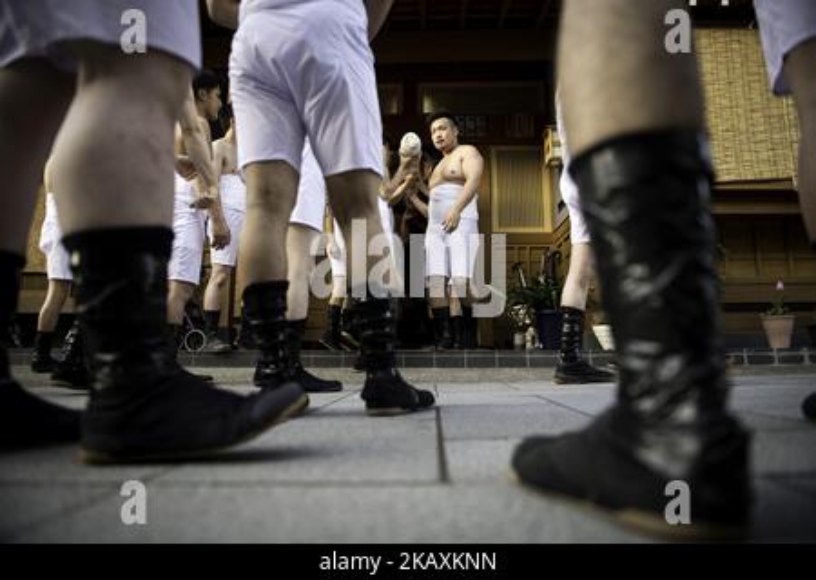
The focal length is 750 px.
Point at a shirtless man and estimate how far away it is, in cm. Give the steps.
Location: (193, 212)
Edge pixels: (178, 343), (207, 71)
Apparent size = √((207 - 178)² + (343 - 71)²) = 274 px
Actual size ≈ 165.0 cm
Distance from the camera = focal length × actual size / apparent size = 750 × 165.0 / 274 = 451.6 cm
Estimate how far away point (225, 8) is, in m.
2.642
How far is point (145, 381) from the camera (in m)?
1.309
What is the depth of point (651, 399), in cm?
96.8
